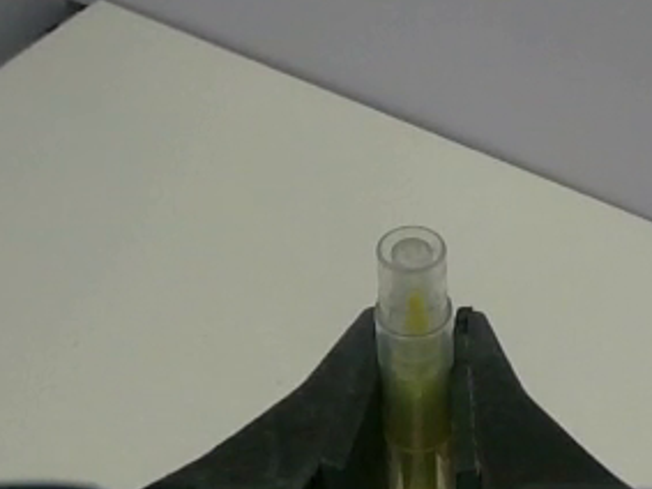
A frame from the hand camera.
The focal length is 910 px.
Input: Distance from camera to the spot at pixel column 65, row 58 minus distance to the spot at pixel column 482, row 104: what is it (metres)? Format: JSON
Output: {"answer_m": 0.164}
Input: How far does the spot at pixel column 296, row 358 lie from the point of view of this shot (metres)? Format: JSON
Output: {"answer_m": 0.425}
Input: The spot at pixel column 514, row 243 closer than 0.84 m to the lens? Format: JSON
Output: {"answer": true}
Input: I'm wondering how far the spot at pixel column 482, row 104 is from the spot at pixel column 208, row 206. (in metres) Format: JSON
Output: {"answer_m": 0.158}
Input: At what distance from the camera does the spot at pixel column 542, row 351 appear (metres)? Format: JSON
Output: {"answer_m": 0.397}
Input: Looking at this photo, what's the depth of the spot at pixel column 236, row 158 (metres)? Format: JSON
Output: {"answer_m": 0.525}
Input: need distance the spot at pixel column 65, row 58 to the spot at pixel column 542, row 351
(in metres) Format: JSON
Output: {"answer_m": 0.391}
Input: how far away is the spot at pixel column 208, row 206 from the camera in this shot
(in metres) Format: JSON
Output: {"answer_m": 0.503}
